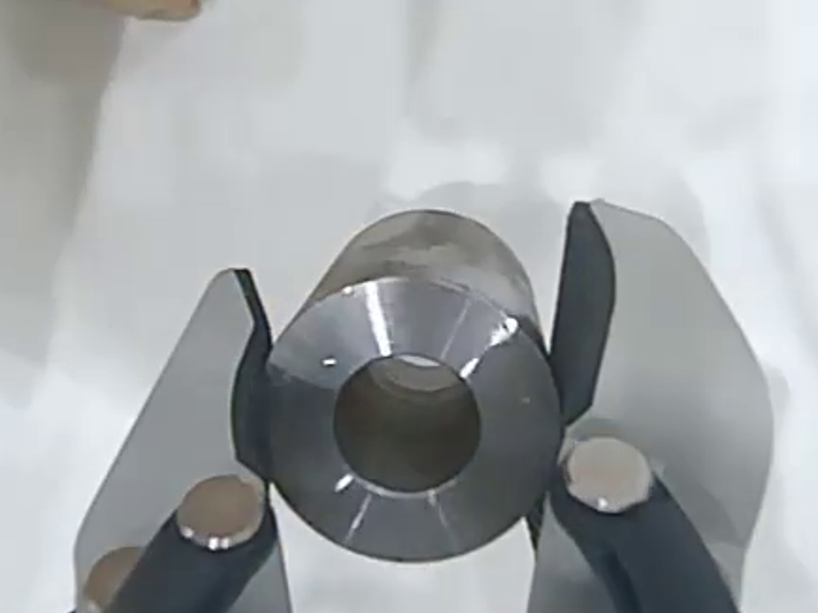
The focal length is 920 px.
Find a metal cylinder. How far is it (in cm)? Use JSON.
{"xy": [415, 406], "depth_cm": 9.9}
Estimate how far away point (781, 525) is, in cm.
17.9
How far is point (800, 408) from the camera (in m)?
0.177
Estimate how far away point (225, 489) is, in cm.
7.8
